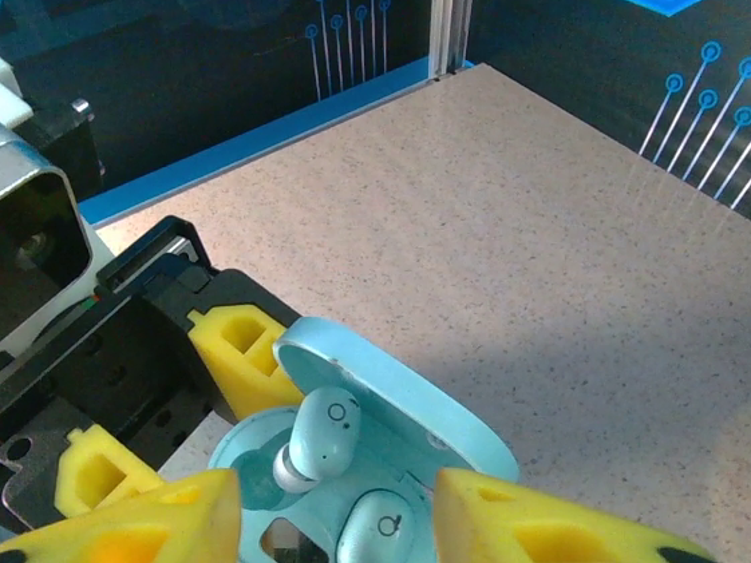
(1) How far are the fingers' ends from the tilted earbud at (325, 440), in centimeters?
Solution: 2.5 cm.
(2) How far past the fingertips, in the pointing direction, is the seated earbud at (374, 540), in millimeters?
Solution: Still 24 mm.
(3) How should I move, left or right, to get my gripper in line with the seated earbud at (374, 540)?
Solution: Right!
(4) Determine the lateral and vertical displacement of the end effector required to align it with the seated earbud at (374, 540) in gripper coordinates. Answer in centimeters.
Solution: Shift 1.0 cm right and 4.2 cm down.
